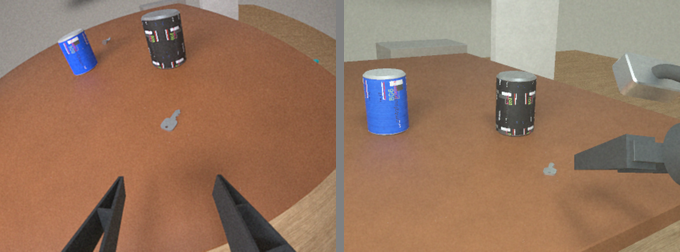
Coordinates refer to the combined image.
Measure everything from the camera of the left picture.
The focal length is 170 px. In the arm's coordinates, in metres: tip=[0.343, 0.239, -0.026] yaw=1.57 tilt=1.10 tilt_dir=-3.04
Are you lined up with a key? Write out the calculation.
Key: at (170, 122)
Where the gripper would land, going straight down: (178, 209)
Gap right in the image ≈ -0.002 m
Gap up in the image ≈ 0.114 m
Image right, in the arm's axes = (cos(yaw), sin(yaw)) = (cos(1.57), sin(1.57)) = (0.001, 1.000)
Image up, in the arm's axes = (-sin(yaw), cos(yaw)) = (-1.000, 0.001)
Move = gap right × image right + gap up × image up = -0.002 × (0.001, 1.000) + 0.114 × (-1.000, 0.001) = (-0.114, -0.002) m
Target = tip + move = (0.343, 0.239) + (-0.114, -0.002) = (0.229, 0.237) m
Length of the move = √((-0.114)² + (-0.002)²) = 0.114 m
Lined up (within 0.02 m)? 0.114 ≥ 0.02, so no
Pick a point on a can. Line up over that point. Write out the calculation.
Can: at (164, 38)
Where the gripper would land, going straight down: (178, 209)
Gap right in the image ≈ 0.009 m (as if seen from straight overhead; perspective puts the point's pixel left of the landing spot)
Gap up in the image ≈ 0.257 m
Image right, in the arm's axes = (cos(yaw), sin(yaw)) = (cos(1.57), sin(1.57)) = (0.001, 1.000)
Image up, in the arm's axes = (-sin(yaw), cos(yaw)) = (-1.000, 0.001)
Move = gap right × image right + gap up × image up = 0.009 × (0.001, 1.000) + 0.257 × (-1.000, 0.001) = (-0.257, 0.009) m
Target = tip + move = (0.343, 0.239) + (-0.257, 0.009) = (0.086, 0.248) m
Length of the move = √((-0.257)² + 0.009²) = 0.257 m
Lined up already (within 0.02 m)? 0.257 ≥ 0.02, so no
